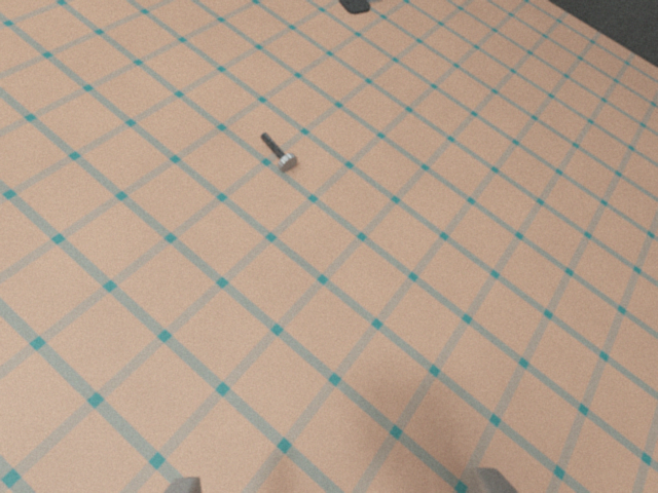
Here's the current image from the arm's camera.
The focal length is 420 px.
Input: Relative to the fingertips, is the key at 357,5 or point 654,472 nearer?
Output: Point 654,472 is the closer one.
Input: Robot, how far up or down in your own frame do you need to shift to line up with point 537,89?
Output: You need 127 mm up.
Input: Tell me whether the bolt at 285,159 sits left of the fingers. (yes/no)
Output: Yes.
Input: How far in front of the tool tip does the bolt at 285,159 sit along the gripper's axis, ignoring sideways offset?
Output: Around 206 mm to go.
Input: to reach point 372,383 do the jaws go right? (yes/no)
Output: Yes.
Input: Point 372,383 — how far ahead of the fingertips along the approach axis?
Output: 125 mm ahead.
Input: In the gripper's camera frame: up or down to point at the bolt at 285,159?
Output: The gripper should go up.
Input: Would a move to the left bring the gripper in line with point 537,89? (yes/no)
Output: No.
